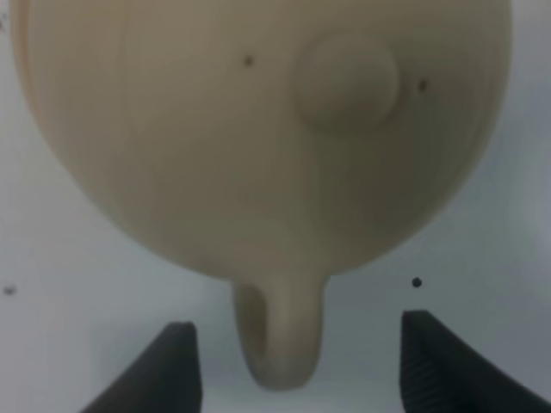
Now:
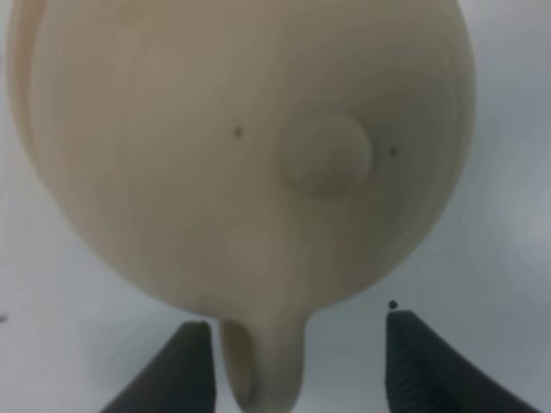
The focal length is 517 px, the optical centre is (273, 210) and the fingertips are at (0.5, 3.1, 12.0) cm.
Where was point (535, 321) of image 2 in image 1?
out of view
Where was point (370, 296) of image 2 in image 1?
[390, 276]
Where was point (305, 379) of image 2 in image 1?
[322, 353]
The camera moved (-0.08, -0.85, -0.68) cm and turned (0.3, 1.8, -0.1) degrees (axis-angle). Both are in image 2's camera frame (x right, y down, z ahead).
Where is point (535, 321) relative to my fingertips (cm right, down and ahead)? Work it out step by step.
Match in image 1: out of view, so can't triangulate
Depth ≈ 20.4 cm
Right of the camera ≈ 10.2 cm
Down from the camera ≈ 4.3 cm
From the fingertips = (right, down, depth) − fingertips = (10.2, 4.3, 20.4) − (0.5, 3.1, 12.0) = (9.7, 1.2, 8.4) cm
Between the fingers? no
